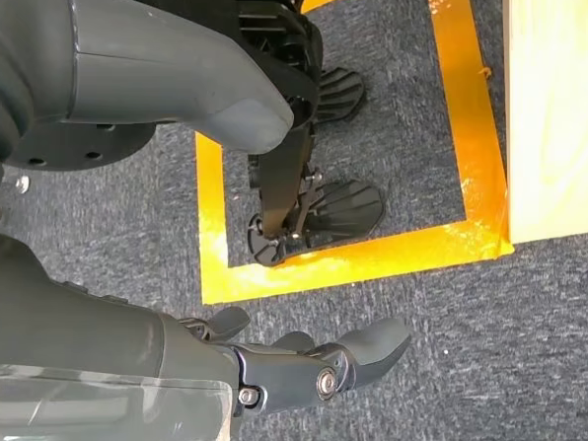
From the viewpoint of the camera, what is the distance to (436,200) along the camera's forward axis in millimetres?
638

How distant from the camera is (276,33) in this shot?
0.309 m

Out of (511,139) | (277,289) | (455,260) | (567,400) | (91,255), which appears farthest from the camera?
(91,255)

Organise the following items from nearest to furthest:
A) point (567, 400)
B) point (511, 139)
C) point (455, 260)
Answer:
point (511, 139) < point (567, 400) < point (455, 260)

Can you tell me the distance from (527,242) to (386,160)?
23.8cm

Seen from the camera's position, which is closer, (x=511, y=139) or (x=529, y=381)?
(x=511, y=139)

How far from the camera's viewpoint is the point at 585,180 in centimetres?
34.5

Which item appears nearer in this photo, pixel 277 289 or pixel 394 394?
pixel 394 394

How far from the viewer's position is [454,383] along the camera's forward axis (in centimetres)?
57.2

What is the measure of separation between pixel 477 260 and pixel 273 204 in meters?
0.300

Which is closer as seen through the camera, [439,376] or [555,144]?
[555,144]

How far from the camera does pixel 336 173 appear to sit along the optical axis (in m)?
0.720

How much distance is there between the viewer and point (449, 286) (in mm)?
602

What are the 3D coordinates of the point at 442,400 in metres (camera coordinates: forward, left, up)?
(0.573, -0.203, -0.246)

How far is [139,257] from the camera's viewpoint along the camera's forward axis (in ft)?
2.878

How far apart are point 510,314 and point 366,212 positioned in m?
0.247

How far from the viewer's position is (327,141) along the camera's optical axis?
2.437ft

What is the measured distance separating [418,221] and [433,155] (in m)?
0.106

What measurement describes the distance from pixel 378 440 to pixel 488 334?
0.215 metres

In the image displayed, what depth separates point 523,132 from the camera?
26.1 centimetres

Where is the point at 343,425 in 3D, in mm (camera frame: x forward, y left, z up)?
(621, -74, -304)

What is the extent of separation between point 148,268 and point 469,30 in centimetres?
72.3

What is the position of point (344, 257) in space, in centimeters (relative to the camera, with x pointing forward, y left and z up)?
(68.1, -8.1, -6.0)
